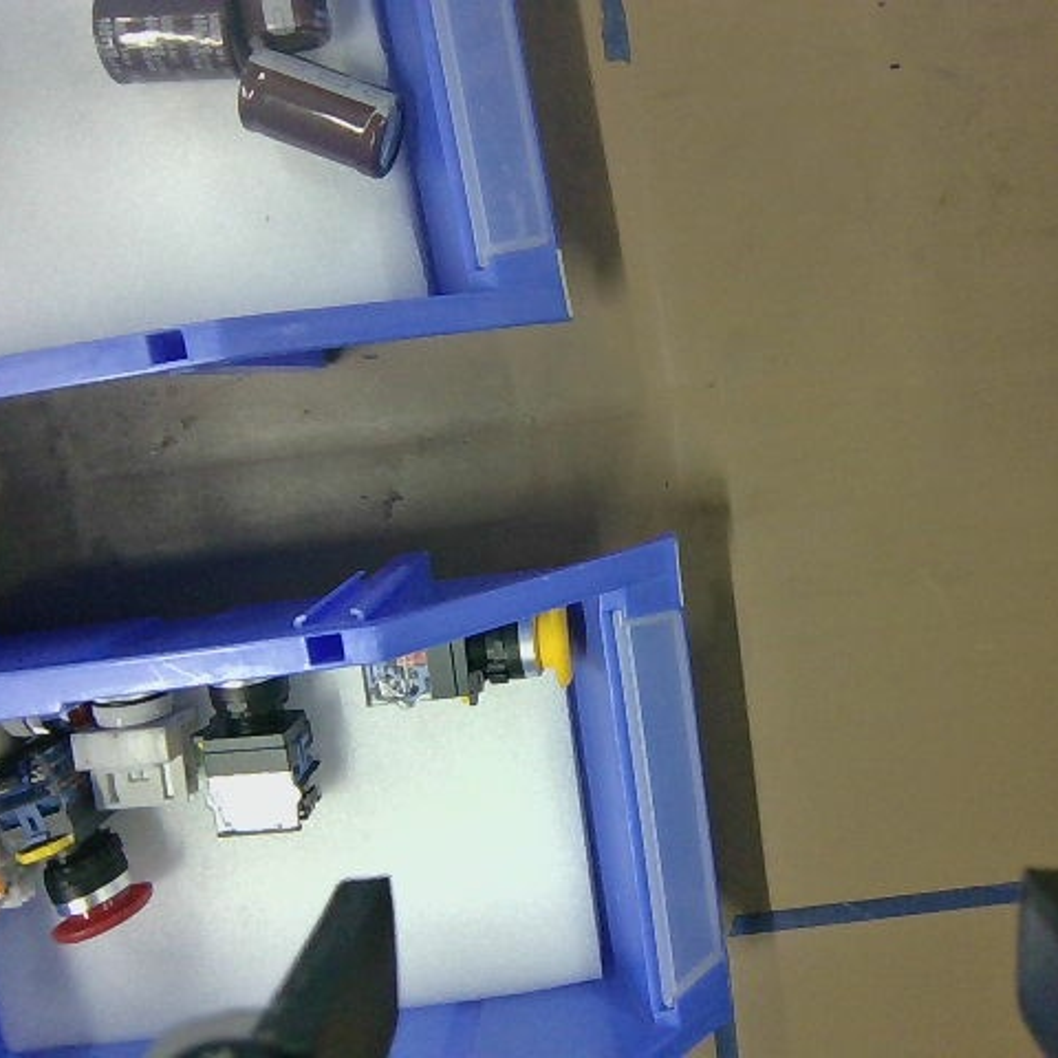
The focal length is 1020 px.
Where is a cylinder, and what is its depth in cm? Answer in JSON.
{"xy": [309, 109], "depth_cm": 36.4}
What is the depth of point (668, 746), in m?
0.384
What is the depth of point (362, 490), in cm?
42.5
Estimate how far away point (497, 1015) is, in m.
0.423
